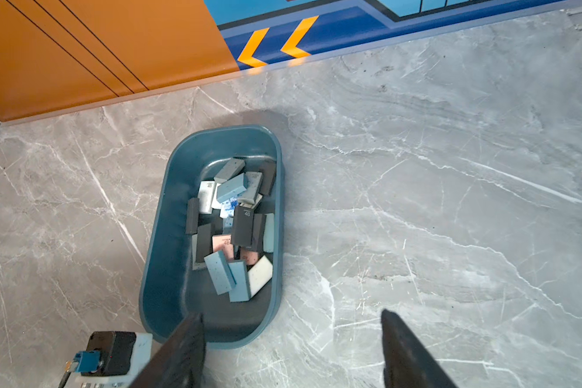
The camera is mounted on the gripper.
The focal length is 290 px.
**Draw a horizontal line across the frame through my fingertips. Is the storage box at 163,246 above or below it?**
above

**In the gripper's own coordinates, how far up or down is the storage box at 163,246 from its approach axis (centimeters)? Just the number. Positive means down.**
16.9

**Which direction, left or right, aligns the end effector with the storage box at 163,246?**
left

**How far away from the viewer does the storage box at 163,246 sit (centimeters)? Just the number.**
37.4

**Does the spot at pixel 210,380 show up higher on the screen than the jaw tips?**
no

